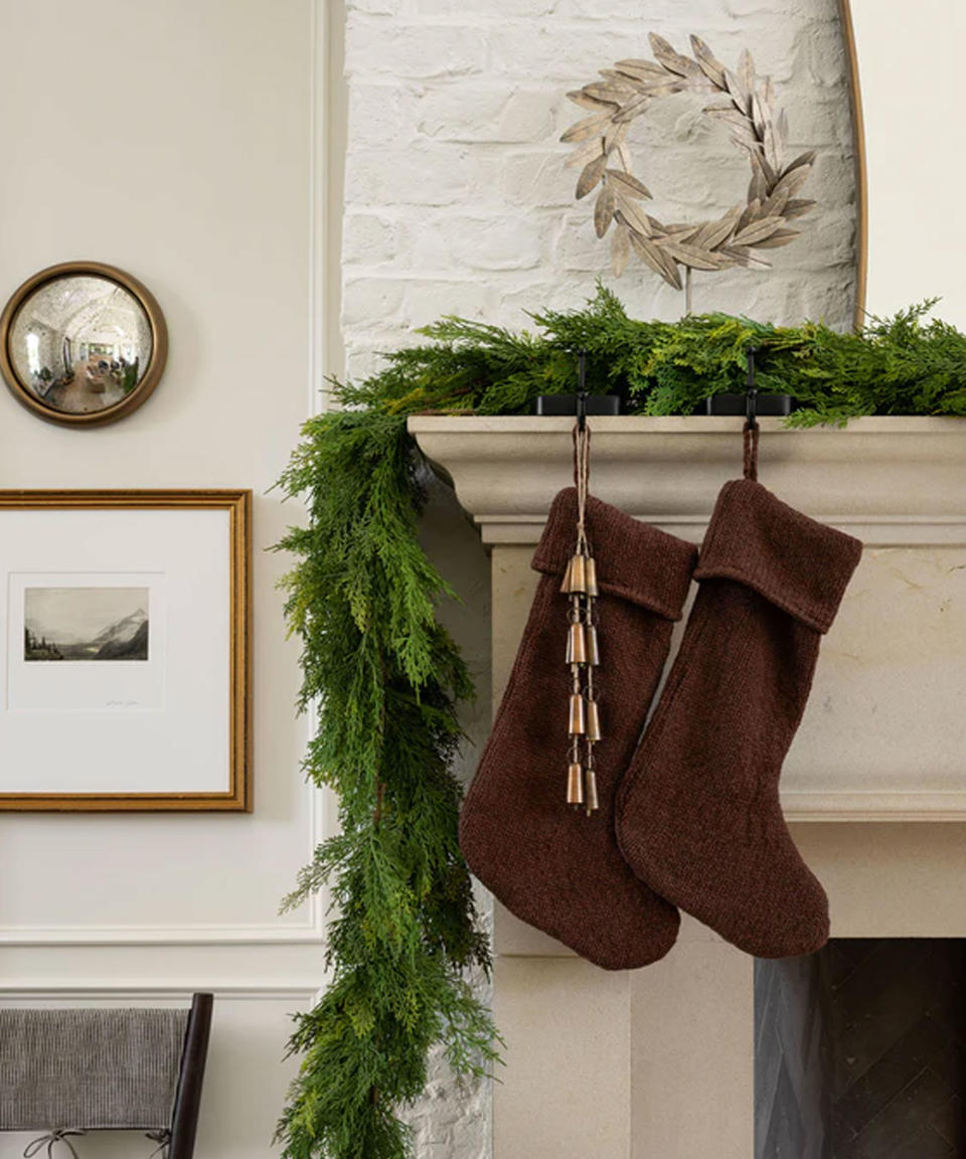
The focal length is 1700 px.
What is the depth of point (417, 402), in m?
1.93
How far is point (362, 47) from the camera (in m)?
2.14
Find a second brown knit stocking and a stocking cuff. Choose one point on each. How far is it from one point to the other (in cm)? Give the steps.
Second brown knit stocking: pixel (739, 729), depth ≈ 178.0 cm
Stocking cuff: pixel (621, 554), depth ≈ 179.8 cm
Gap in the image plane ≈ 22.0 cm
Depth gap = 179.8 - 178.0 = 1.8 cm
Total distance = sqrt(gap in the image plane^2 + depth gap^2) = sqrt(22.0^2 + 1.8^2) = 22.1 cm
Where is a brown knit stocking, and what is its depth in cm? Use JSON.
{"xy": [536, 746], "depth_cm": 181.5}
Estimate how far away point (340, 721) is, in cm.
189.0
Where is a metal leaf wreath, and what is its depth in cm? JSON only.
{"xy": [630, 192], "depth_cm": 204.0}
